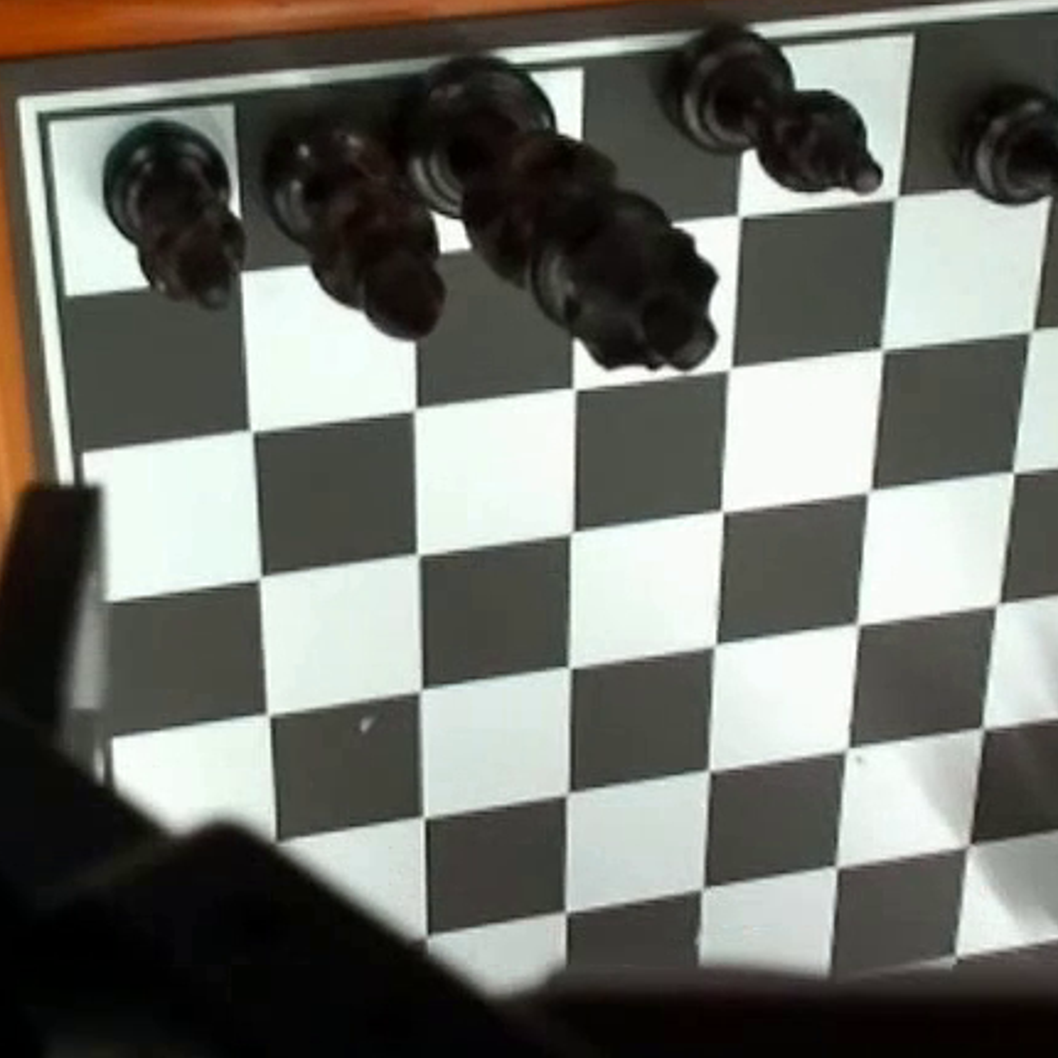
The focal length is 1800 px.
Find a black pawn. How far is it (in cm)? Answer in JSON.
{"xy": [353, 215], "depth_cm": 34.9}
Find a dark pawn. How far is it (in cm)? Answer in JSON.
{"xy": [734, 99], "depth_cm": 39.3}
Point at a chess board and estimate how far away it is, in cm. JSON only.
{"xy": [594, 640], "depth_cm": 45.7}
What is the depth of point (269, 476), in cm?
42.5
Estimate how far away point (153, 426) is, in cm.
41.5
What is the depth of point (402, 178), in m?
0.391
